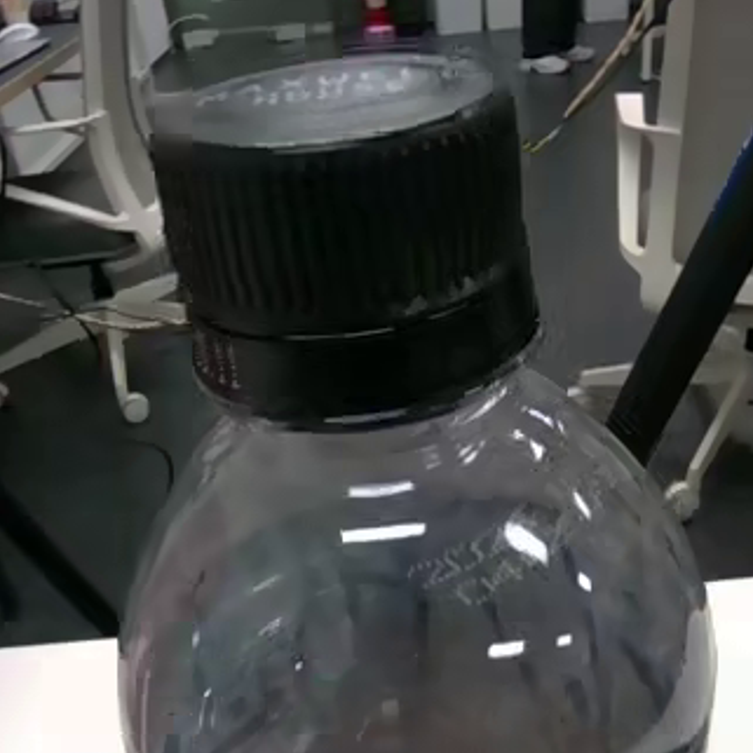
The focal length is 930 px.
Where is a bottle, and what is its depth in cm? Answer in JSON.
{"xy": [421, 697], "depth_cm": 7.9}
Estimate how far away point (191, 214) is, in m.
0.070
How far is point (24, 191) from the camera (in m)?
1.889
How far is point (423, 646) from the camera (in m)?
0.079
